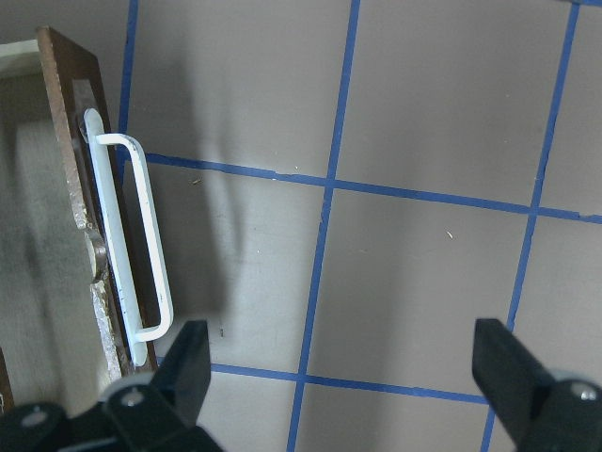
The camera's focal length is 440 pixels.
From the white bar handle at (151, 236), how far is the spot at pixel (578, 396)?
Approximately 12.6 in
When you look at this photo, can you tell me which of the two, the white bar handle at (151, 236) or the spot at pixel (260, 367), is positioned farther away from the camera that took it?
The spot at pixel (260, 367)
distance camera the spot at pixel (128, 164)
Approximately 19.3 in
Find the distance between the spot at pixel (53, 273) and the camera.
Approximately 15.0 in
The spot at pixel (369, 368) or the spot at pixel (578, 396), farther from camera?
The spot at pixel (369, 368)
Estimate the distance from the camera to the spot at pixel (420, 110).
Approximately 19.3 in
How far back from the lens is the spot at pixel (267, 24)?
Approximately 18.7 in
